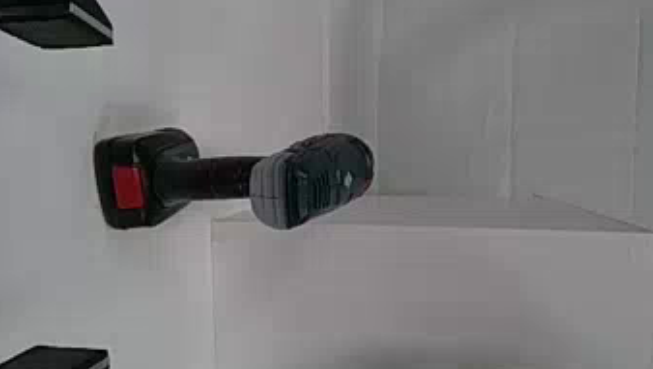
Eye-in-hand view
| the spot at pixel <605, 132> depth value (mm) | 877 |
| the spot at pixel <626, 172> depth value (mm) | 872 |
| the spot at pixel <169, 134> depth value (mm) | 309 |
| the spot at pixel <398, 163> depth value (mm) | 962 |
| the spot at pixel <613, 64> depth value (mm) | 869 |
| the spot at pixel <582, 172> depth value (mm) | 890 |
